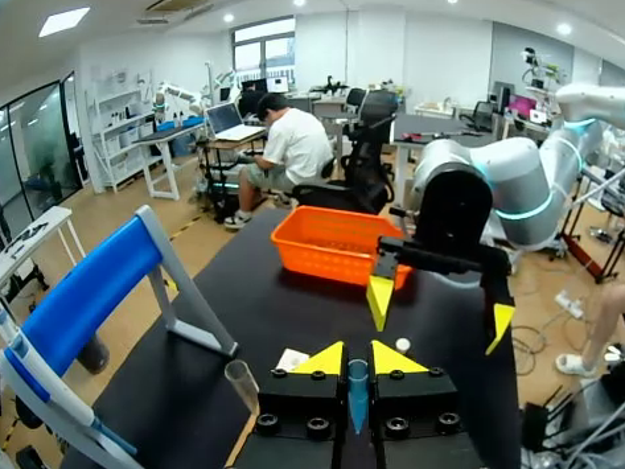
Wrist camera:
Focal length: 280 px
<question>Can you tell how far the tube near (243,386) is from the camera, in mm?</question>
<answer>Somewhere near 206 millimetres.</answer>
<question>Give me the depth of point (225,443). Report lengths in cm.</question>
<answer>Approximately 30.9 centimetres.</answer>
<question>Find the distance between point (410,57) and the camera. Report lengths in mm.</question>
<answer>That's 3980 millimetres.</answer>
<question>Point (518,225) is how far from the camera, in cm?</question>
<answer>Looks like 31.6 centimetres.</answer>
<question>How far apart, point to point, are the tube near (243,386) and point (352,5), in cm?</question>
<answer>Estimated: 539.4 centimetres.</answer>
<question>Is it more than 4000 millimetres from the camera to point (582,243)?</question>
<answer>no</answer>
